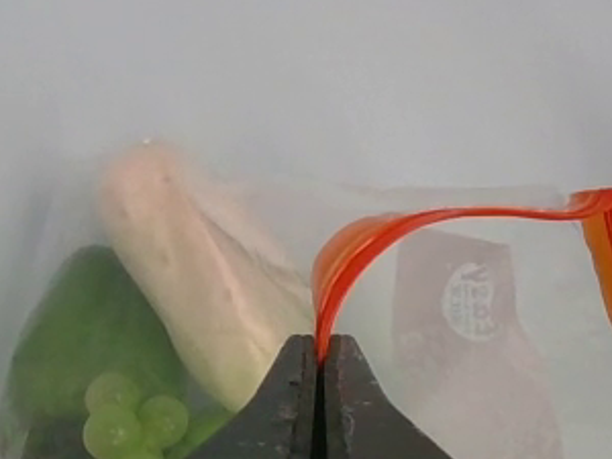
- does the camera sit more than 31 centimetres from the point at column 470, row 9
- yes
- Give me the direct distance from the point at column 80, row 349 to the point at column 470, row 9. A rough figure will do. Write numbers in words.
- thirty-two centimetres
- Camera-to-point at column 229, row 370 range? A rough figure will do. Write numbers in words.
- thirty-two centimetres
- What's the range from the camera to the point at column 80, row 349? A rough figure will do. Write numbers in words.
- thirty-five centimetres
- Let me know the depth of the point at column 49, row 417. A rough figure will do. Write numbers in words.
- thirty-four centimetres
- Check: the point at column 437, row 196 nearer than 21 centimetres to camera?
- no
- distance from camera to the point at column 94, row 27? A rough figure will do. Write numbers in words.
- forty-five centimetres
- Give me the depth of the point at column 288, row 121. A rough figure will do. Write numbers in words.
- forty-four centimetres
